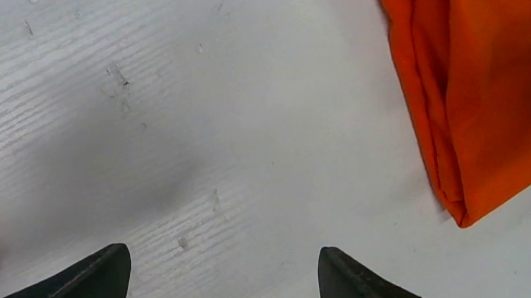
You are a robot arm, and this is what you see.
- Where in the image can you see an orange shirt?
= column 495, row 68
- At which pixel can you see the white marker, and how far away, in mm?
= not in this picture
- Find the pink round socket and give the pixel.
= pink round socket not visible
